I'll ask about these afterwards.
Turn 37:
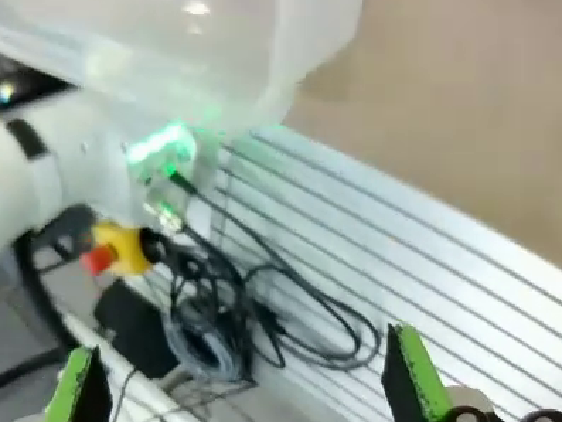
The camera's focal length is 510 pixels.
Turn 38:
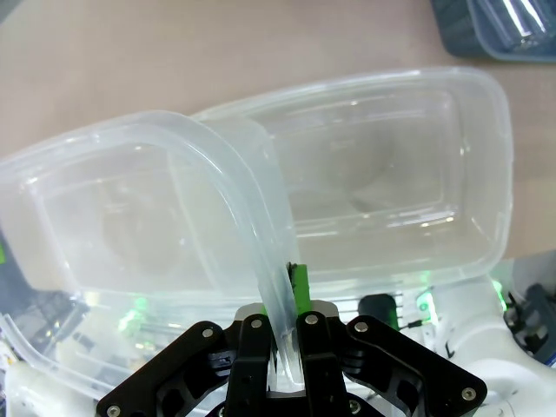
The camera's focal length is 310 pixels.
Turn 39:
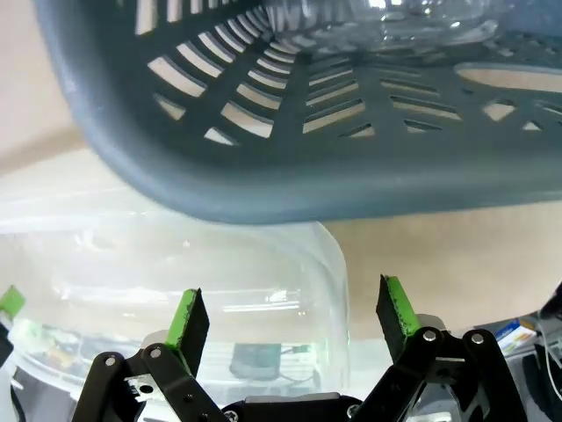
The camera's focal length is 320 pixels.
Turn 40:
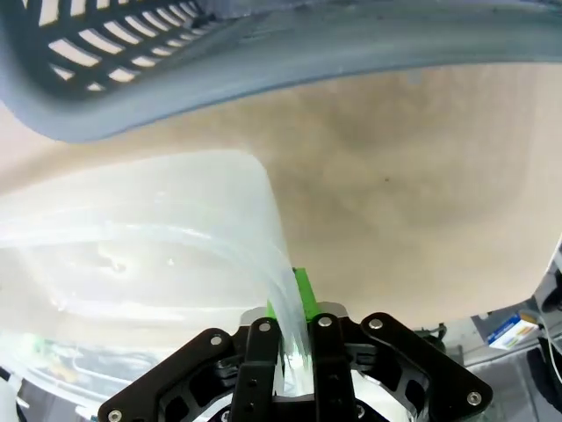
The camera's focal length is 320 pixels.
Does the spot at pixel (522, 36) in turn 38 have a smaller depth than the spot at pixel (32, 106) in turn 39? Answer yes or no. no
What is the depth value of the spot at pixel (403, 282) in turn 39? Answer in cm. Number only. 22.8
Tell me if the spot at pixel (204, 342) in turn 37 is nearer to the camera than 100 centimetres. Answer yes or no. yes
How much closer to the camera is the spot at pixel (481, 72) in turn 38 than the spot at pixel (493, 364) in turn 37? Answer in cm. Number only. 18.2
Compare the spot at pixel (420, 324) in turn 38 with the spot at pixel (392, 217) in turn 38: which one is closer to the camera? spot at pixel (392, 217) in turn 38
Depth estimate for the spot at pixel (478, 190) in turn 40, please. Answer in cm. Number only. 18.8
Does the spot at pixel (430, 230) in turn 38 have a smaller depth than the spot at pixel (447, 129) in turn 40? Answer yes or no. no
